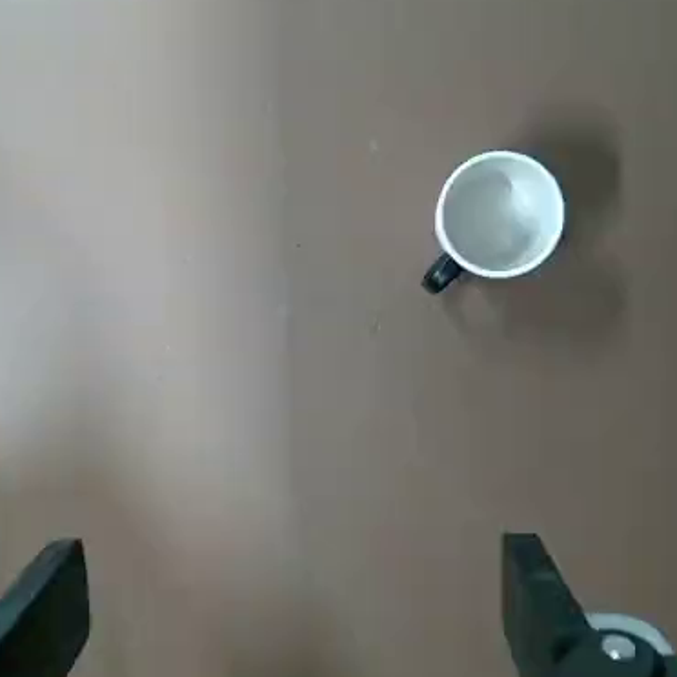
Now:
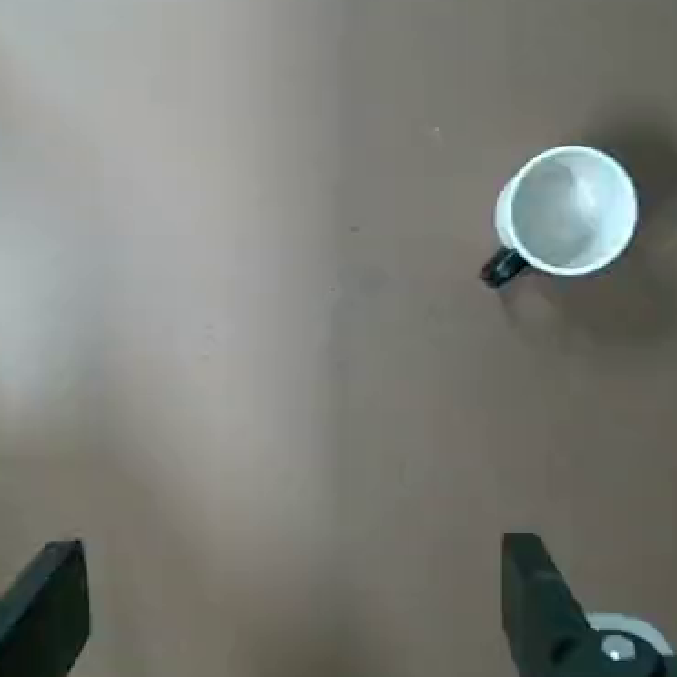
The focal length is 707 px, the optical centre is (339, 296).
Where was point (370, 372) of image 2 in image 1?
[325, 382]
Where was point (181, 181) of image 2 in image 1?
[130, 208]
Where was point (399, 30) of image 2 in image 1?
[331, 49]
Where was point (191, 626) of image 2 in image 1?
[170, 640]
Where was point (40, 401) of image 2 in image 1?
[9, 431]
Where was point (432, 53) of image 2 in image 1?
[364, 70]
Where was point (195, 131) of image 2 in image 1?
[141, 160]
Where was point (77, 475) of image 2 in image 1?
[49, 501]
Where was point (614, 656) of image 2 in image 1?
on the gripper
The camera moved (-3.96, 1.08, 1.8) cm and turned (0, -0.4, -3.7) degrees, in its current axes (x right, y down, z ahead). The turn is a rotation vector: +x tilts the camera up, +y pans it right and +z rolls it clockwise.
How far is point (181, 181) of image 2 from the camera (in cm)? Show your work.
In image 1: (130, 208)
Lens distortion: small
With the camera's turn undone = (130, 208) rotated by (0, 0.4, 3.7) degrees = (141, 195)
Parallax in x = 141 - 181 = -40 px
Pixels from centre = 141 - 339 = -198 px
Depth = (focal length * move right - pixels from centre * move ahead) / parallax = (707 * (-3.96) - (-198) * 1.8) / (-40) = (-2799.72 - (-356.4)) / (-40) = -2443.32 / (-40) = 61.1 cm
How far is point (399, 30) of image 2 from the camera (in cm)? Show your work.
In image 1: (331, 49)
Lens distortion: small
With the camera's turn undone = (331, 49) rotated by (0, 0.4, 3.7) degrees = (352, 49)
Parallax in x = 352 - 399 = -47 px
Pixels from centre = 352 - 339 = 13 px
Depth = (focal length * move right - pixels from centre * move ahead) / parallax = (707 * (-3.96) - 13 * 1.8) / (-47) = (-2799.72 - 23.4) / (-47) = -2823.12 / (-47) = 60.1 cm
